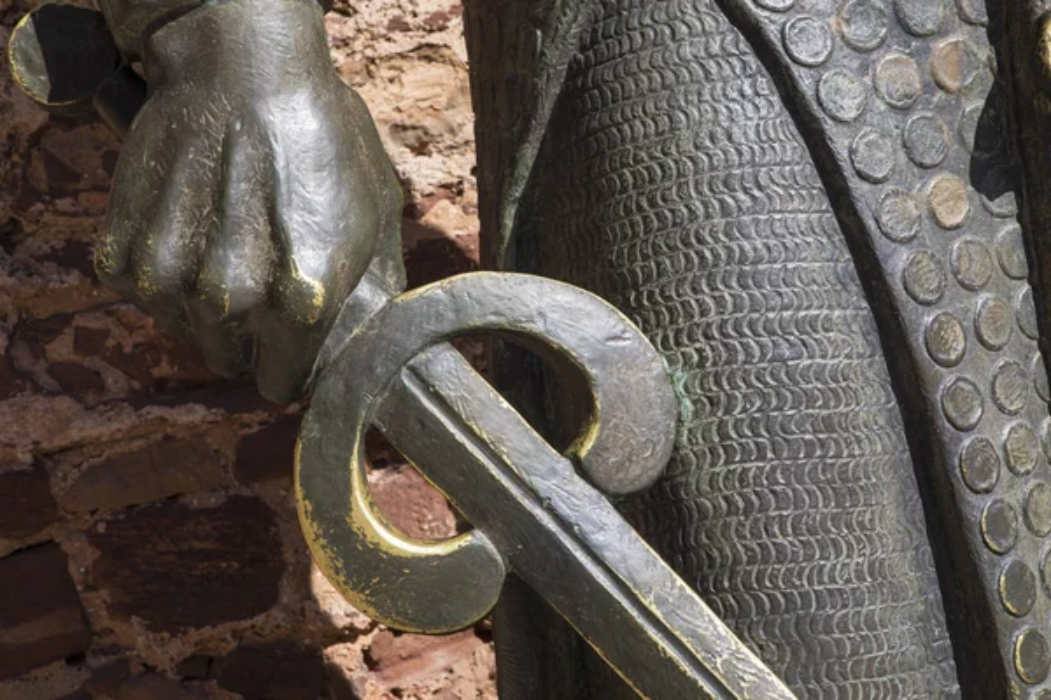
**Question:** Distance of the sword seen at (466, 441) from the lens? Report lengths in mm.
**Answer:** Around 1336 mm.

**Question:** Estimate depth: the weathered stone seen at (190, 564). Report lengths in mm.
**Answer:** That's 1995 mm.

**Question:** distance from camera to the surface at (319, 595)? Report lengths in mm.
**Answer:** Approximately 1993 mm.

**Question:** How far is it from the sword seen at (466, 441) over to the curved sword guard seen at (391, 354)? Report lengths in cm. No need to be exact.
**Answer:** The distance is about 6 cm.

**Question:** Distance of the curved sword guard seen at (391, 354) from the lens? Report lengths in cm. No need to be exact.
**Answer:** Roughly 133 cm.

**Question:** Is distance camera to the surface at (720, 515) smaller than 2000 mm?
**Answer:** Yes.

